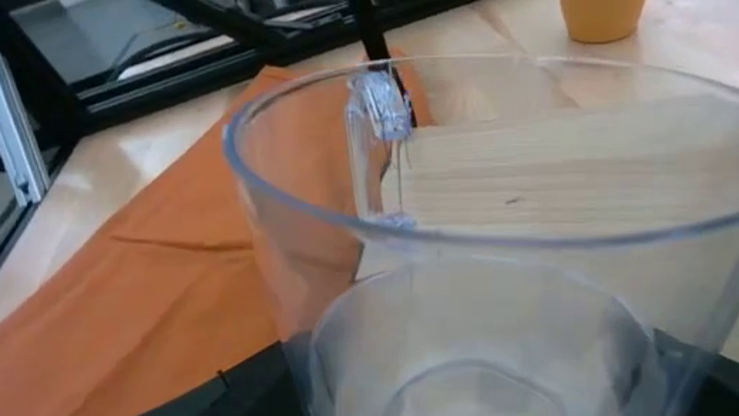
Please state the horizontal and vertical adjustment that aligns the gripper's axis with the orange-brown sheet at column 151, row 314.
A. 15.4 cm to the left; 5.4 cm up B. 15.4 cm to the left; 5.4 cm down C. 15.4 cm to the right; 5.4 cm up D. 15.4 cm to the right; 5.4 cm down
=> B
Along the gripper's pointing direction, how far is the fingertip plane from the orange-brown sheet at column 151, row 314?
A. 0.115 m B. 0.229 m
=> A
